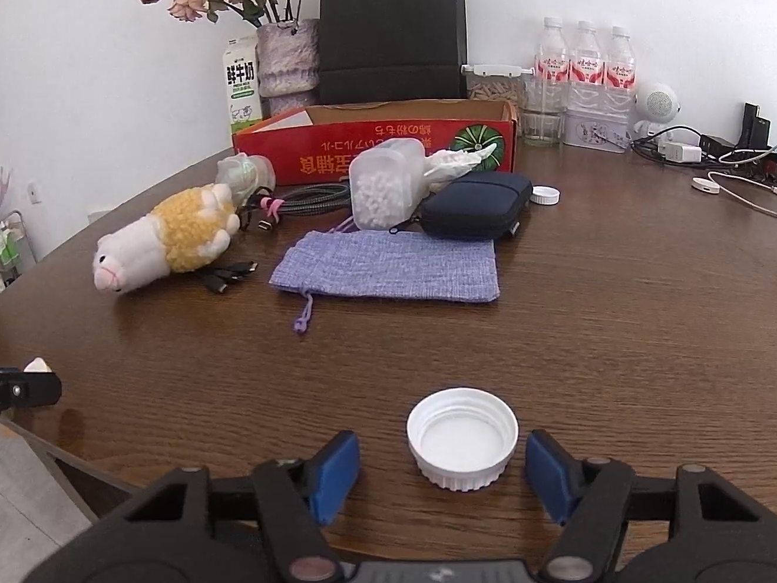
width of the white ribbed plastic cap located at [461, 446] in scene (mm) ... 40
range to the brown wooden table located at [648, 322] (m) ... 0.242
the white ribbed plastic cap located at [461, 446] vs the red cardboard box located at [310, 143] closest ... white ribbed plastic cap
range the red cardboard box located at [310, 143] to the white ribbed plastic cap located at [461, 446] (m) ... 0.370
